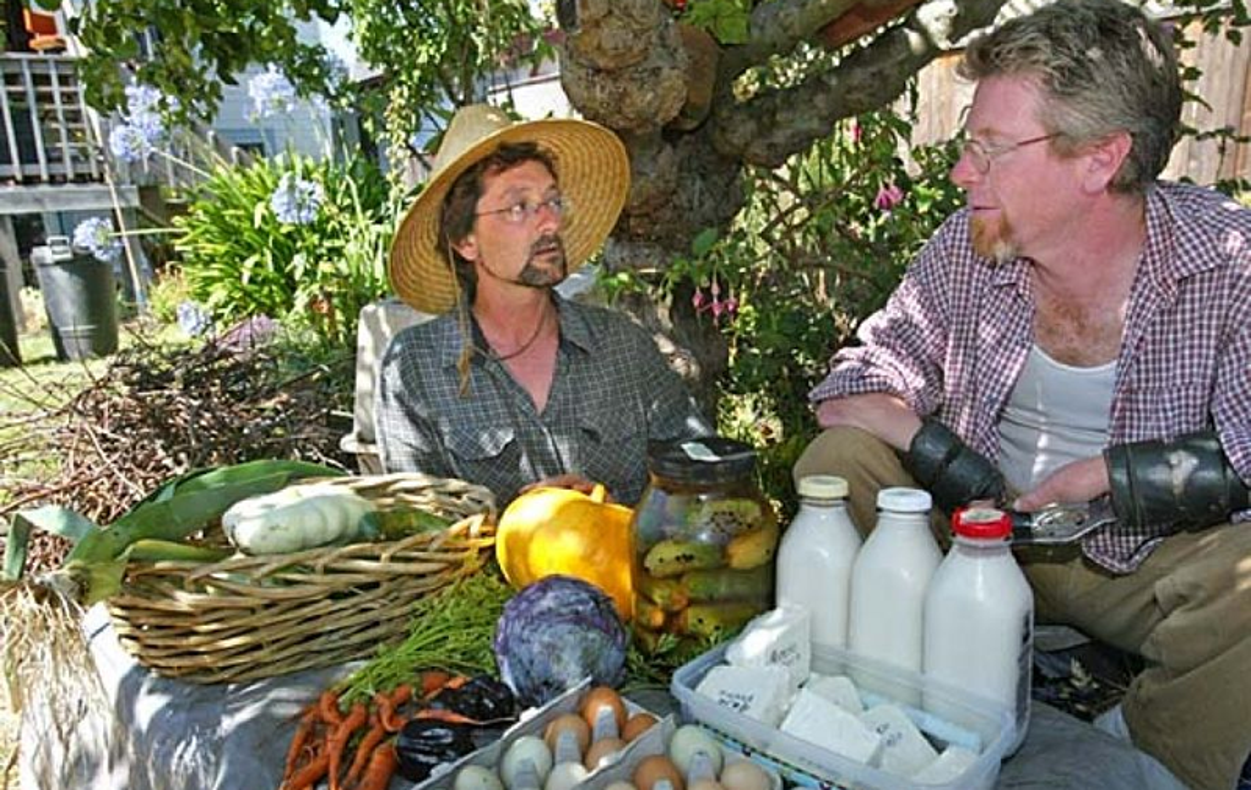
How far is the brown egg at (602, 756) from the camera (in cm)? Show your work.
Opposite edges: (584, 760), (624, 742)
Physical size ≈ 5.3 cm
Apparent size = √((624 − 584)² + (760 − 742)²) = 44 px
Focal length ≈ 1020 px
Depth = focal length × physical size ÷ apparent size = 1020 × 5.3 ÷ 44 = 122.9 cm
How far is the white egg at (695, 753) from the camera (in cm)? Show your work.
Opposite edges: (691, 724), (691, 782)
Physical size ≈ 6.9 cm
Apparent size = 782 − 724 = 58 px
Depth = focal length × physical size ÷ apparent size = 1020 × 6.9 ÷ 58 = 121.3 cm
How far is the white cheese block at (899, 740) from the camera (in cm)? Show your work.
Opposite edges: (868, 707), (918, 774)
Physical size ≈ 9.7 cm
Apparent size = √((918 − 868)² + (774 − 707)²) = 84 px
Depth = focal length × physical size ÷ apparent size = 1020 × 9.7 ÷ 84 = 117.8 cm
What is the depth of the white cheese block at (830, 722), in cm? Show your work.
Opposite edges: (789, 708), (878, 750)
Physical size ≈ 11.6 cm
Apparent size = √((878 − 789)² + (750 − 708)²) = 98 px
Depth = focal length × physical size ÷ apparent size = 1020 × 11.6 ÷ 98 = 120.7 cm
